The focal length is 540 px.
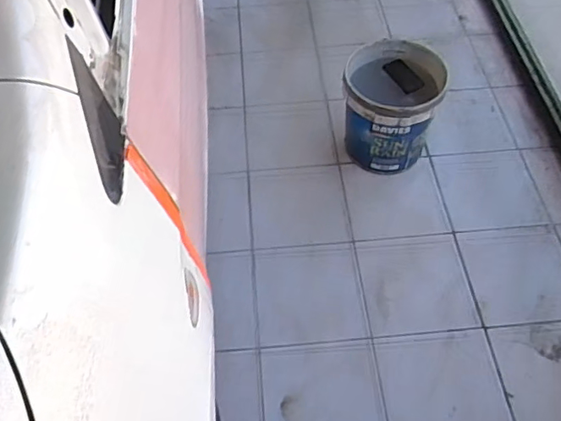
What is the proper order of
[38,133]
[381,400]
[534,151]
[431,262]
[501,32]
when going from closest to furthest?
[38,133] < [381,400] < [431,262] < [534,151] < [501,32]

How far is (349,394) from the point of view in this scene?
1418 millimetres

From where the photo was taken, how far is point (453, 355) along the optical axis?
145.2cm

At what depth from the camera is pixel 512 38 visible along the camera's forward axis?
2.28 metres

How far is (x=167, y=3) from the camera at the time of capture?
3.526ft

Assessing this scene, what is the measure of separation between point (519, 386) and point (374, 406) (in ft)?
1.22

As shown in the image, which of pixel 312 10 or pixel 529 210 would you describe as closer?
pixel 529 210

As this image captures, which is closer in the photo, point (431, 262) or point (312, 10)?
point (431, 262)

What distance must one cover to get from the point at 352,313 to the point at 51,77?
3.761 feet

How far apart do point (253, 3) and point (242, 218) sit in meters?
1.21

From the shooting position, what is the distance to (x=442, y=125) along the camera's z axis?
2.09 m

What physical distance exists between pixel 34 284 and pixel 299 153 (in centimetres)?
148.5

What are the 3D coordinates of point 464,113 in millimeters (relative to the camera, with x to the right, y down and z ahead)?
(704, -373, 2077)

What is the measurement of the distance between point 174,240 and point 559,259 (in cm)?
129.4

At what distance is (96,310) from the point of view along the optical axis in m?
0.55

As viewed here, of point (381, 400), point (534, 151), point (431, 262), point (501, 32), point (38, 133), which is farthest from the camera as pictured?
point (501, 32)

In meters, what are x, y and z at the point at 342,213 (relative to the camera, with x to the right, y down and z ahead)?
(0.195, 0.010, 1.720)

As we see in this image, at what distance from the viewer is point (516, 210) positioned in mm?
1763

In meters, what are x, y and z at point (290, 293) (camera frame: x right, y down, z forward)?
(0.029, 0.237, 1.563)

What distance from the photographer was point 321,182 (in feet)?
5.96

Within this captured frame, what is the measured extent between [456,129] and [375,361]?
1018mm

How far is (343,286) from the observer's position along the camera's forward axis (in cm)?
157.0

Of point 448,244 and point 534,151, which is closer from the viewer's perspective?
point 448,244
